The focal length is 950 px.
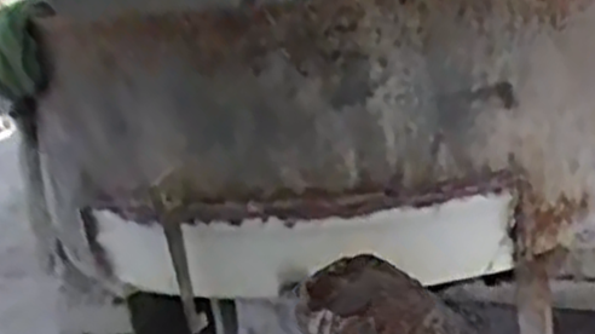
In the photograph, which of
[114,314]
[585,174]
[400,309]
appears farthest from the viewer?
[114,314]

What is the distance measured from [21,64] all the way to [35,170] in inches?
9.91

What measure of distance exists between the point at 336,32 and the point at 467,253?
1.427 feet

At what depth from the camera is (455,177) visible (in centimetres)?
157.0

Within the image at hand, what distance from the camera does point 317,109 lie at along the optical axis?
1.524m

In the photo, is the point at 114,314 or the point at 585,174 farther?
the point at 114,314

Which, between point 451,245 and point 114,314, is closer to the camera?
point 451,245

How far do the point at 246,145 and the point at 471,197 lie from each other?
385 millimetres

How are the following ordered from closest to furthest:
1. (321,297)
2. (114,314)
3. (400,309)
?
(400,309), (321,297), (114,314)

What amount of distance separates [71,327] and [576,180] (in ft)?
3.900

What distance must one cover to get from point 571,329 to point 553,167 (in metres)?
0.784

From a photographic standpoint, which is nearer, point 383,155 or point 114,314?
point 383,155

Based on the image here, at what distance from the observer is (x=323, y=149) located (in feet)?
5.168

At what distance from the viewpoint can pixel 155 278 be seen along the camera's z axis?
1759mm

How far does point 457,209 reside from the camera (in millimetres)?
1579

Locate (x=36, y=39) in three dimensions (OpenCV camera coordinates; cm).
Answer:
(-43.6, -21.4, 168.3)

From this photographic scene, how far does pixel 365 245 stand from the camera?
1.551 metres

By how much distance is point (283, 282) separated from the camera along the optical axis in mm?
1605

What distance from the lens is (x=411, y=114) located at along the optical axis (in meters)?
1.541

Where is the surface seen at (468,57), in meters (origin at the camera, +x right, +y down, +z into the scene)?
(0.275, -0.176, 1.520)

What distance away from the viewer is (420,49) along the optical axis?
1523mm

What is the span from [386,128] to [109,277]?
2.263 ft

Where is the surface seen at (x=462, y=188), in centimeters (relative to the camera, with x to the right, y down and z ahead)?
(27.6, 3.5, 157.5)
